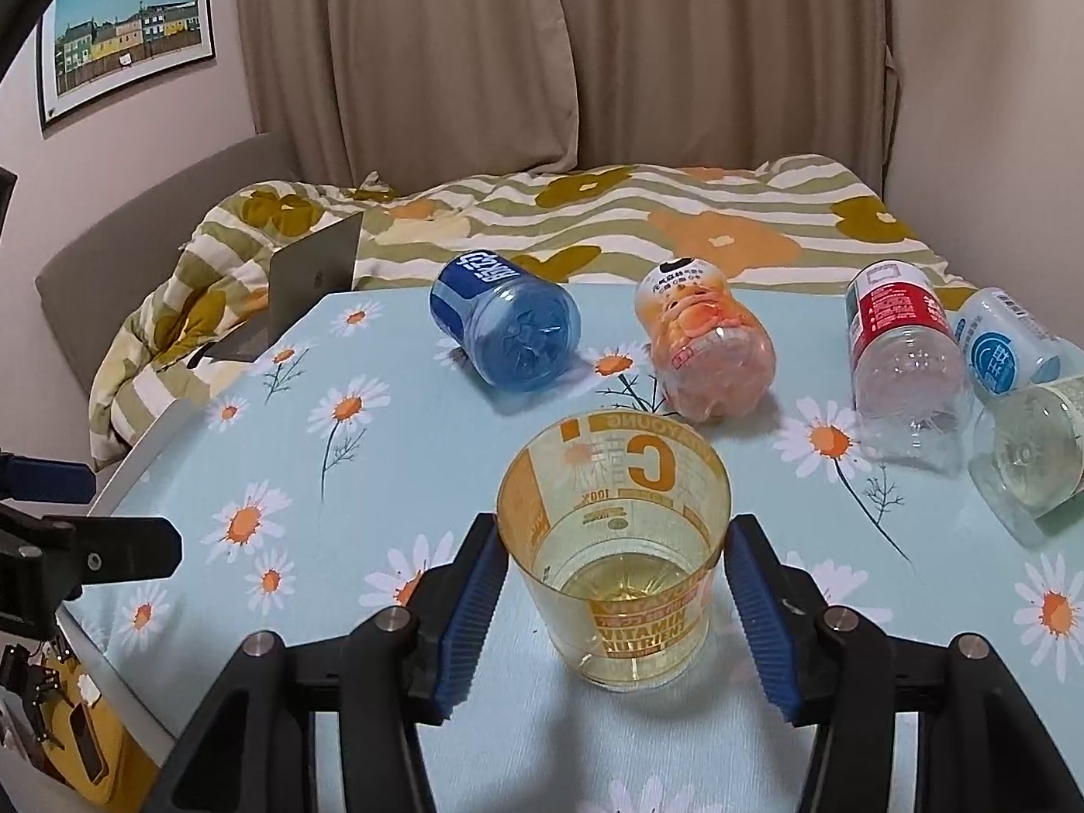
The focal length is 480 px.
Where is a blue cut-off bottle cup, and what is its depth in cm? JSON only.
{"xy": [507, 328], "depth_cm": 24.2}
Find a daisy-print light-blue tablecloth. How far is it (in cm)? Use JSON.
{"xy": [340, 467], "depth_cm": 23.7}
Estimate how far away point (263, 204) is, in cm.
93.3
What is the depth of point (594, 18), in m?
1.05
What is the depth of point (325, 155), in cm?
132.3
